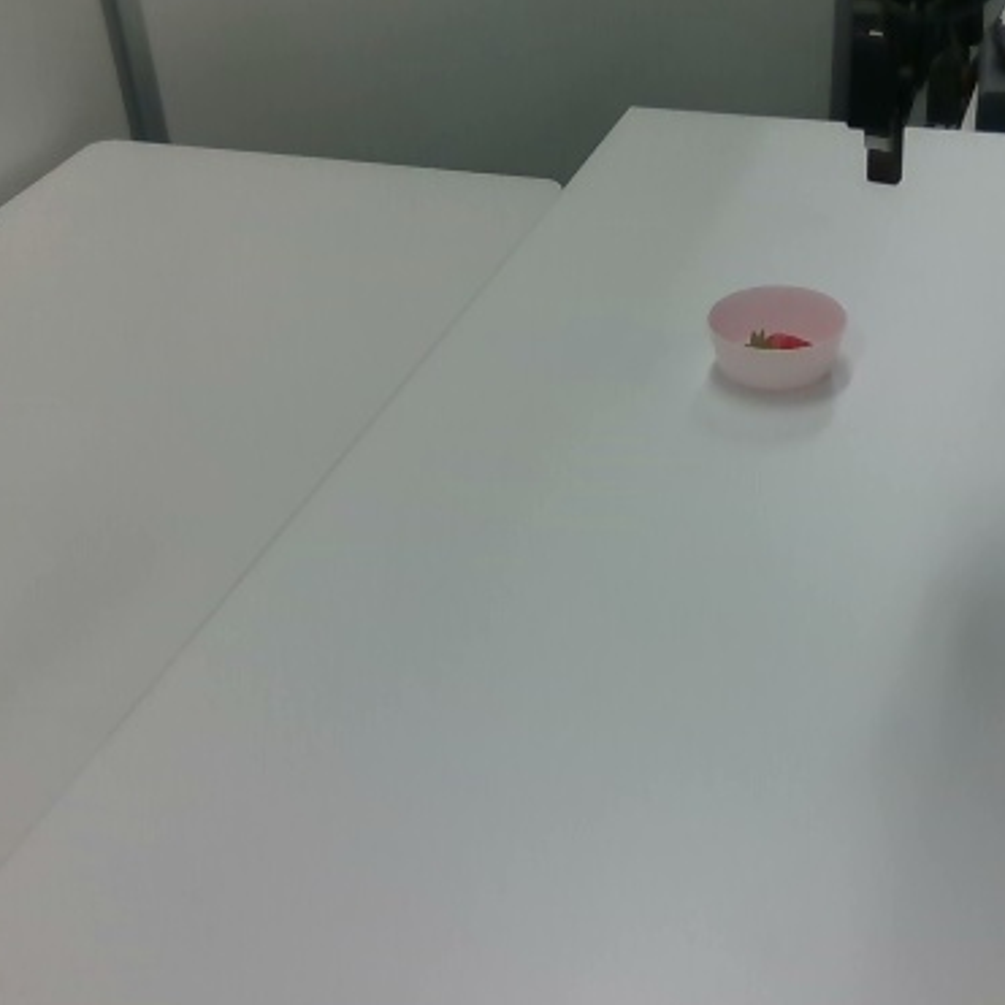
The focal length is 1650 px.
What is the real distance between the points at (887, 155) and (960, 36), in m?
0.094
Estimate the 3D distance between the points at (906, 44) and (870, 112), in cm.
4.4
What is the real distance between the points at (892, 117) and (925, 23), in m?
0.062
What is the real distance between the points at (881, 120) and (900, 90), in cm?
3.1
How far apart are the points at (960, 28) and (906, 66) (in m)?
0.053
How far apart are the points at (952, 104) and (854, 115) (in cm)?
12.5
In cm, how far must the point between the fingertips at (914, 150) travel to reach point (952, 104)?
4.7
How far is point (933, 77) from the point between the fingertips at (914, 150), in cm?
5.4
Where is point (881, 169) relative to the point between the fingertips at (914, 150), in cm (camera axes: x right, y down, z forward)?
-3.0, 2.2, -4.1
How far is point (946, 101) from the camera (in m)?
1.097
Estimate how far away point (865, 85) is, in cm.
99.4
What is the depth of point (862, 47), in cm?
98.4
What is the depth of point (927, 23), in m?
1.010
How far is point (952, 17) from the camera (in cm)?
102.2
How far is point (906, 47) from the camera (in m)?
1.001
